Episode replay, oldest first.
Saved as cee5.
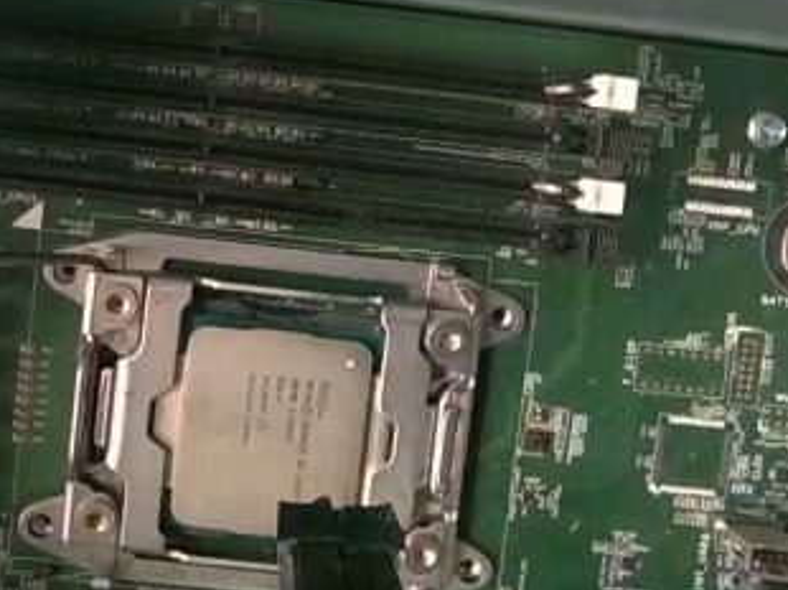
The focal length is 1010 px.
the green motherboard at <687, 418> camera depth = 221 millimeters
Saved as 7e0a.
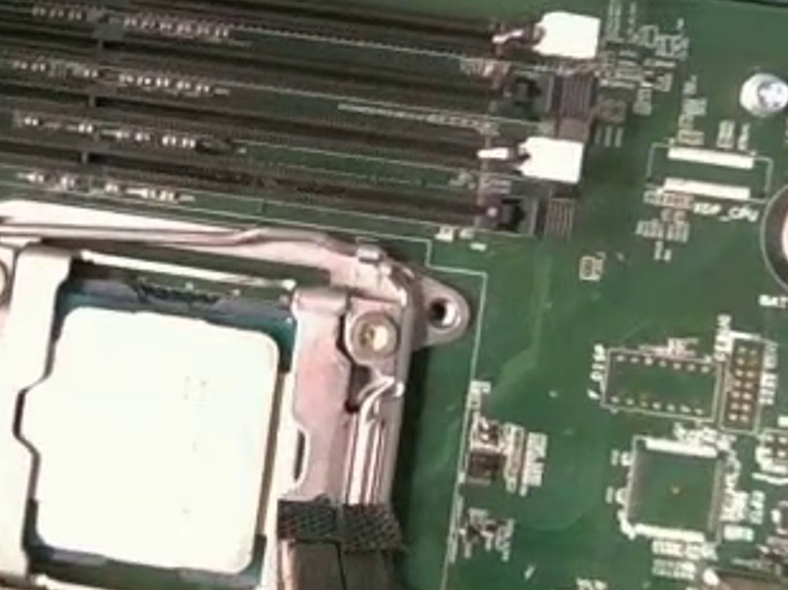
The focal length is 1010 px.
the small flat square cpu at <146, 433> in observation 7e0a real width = 44 millimeters
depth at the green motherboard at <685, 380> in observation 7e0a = 182 millimeters
